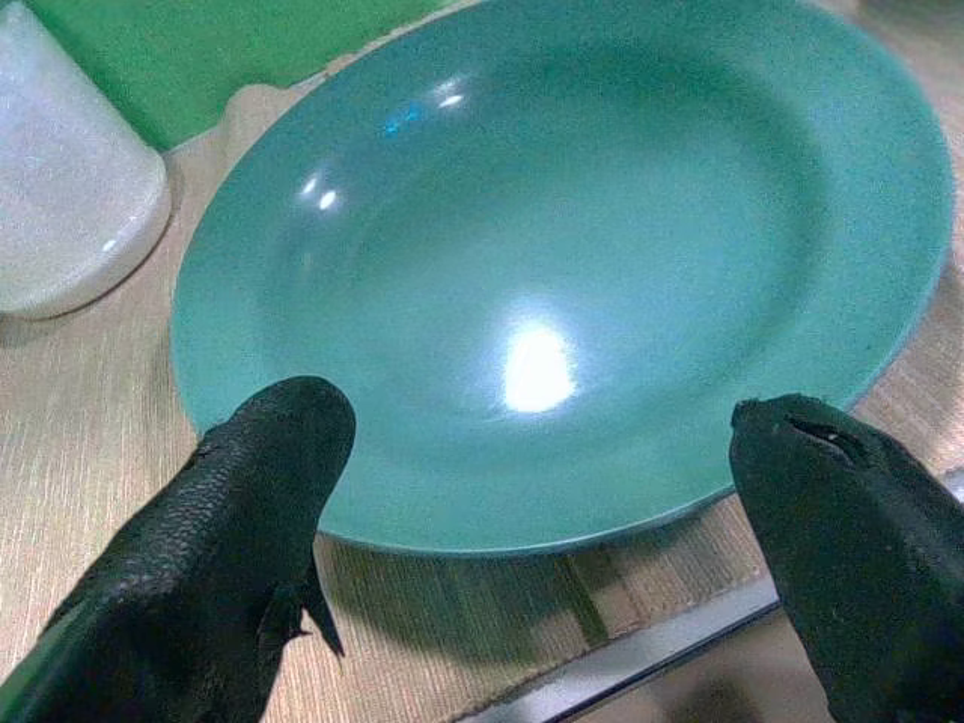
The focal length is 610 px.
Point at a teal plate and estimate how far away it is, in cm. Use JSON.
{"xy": [573, 198], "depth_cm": 20.2}
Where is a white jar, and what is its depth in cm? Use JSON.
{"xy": [59, 183], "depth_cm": 24.3}
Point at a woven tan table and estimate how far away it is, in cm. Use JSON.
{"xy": [89, 436], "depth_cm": 22.4}
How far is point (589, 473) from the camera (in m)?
0.14
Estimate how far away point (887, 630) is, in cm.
6.4
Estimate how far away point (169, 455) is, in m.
0.21
